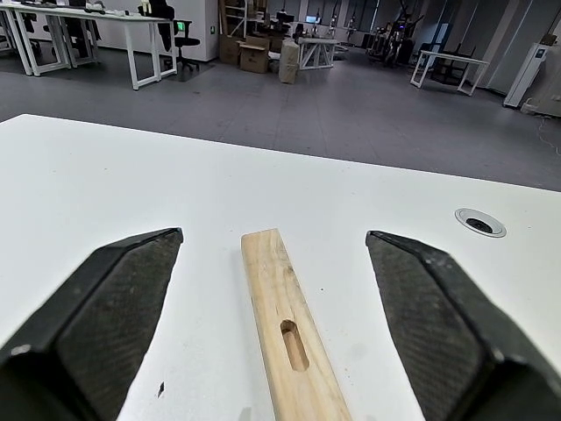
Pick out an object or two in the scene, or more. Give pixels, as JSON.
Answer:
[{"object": "black office chair", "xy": [188, 41]}]

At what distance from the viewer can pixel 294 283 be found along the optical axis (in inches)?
7.59

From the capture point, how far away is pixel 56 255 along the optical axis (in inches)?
8.48

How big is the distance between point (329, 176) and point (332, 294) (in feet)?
0.703

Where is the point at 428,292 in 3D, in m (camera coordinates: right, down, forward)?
(0.035, 0.016, 0.063)

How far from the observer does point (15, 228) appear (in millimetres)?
232

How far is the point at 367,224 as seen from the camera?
30.5cm

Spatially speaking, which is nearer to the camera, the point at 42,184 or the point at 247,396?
the point at 247,396

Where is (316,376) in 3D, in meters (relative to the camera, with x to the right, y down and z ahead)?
(0.019, 0.083, 0.146)

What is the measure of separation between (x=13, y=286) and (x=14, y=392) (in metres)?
0.208

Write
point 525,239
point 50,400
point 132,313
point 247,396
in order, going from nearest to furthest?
point 50,400 → point 132,313 → point 247,396 → point 525,239

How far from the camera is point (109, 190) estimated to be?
29.3 cm

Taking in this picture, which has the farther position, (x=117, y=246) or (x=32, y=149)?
(x=32, y=149)

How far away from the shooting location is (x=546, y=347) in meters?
0.200

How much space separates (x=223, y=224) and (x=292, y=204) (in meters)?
0.088

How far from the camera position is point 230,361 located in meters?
0.167

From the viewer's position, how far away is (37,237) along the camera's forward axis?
0.748ft

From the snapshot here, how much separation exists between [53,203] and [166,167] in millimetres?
127
